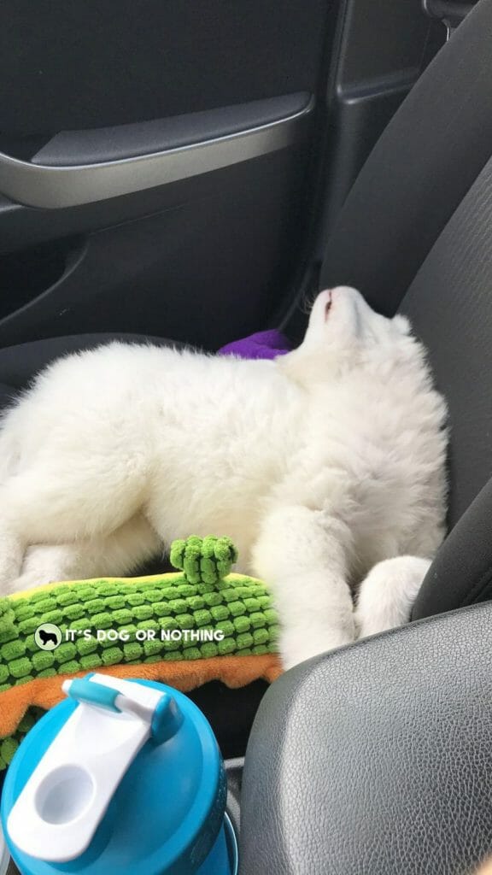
The bottle flip spout has a width of 1 inch.
From the lens, the bottle flip spout is about 15 inches away.
